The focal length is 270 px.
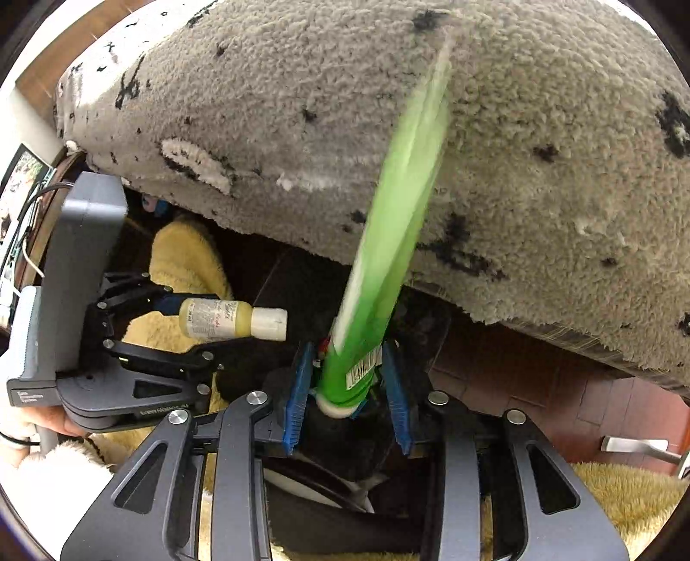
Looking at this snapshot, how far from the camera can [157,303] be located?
162 millimetres

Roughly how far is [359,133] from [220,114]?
0.09 metres

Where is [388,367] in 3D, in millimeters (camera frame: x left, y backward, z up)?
(-18, -102, -34)

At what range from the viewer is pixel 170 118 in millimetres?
134

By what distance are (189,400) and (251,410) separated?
0.202ft

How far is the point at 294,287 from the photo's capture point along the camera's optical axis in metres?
0.27

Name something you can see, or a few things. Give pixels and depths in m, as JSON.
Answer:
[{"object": "bottle", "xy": [216, 319], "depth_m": 0.166}, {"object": "green tube", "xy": [388, 242], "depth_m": 0.079}]

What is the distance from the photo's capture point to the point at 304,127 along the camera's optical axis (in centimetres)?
10.7

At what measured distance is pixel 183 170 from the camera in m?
0.19

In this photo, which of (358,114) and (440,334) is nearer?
(358,114)

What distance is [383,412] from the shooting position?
0.21m

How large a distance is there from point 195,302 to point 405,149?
17.0 cm

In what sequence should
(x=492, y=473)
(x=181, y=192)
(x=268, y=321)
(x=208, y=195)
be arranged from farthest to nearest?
1. (x=181, y=192)
2. (x=208, y=195)
3. (x=268, y=321)
4. (x=492, y=473)

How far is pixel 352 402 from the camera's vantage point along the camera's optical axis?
0.360ft

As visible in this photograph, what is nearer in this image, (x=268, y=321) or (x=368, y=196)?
(x=368, y=196)

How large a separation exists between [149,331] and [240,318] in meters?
0.17

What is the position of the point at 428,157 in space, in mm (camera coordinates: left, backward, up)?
(-25, -70, 37)

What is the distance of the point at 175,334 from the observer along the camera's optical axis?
255 millimetres
